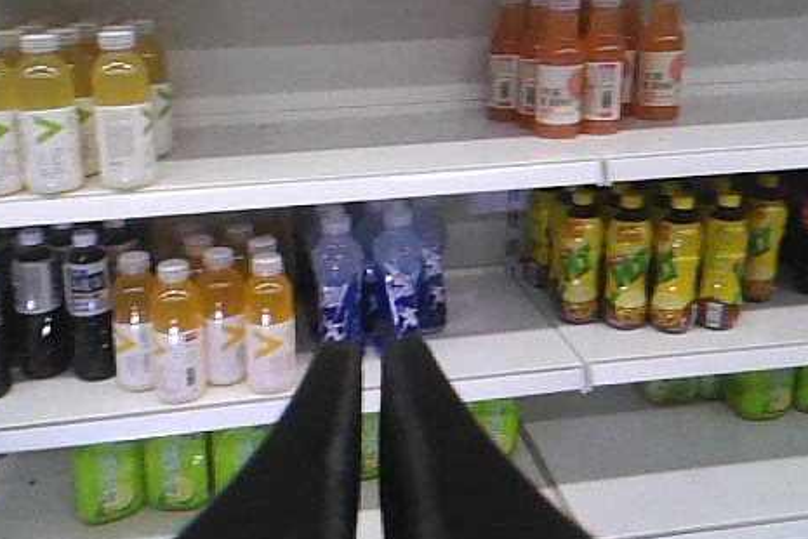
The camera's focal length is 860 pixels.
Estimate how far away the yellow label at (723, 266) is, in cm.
129.0
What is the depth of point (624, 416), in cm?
131.7
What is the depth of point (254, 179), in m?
1.084
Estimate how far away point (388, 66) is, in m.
1.338
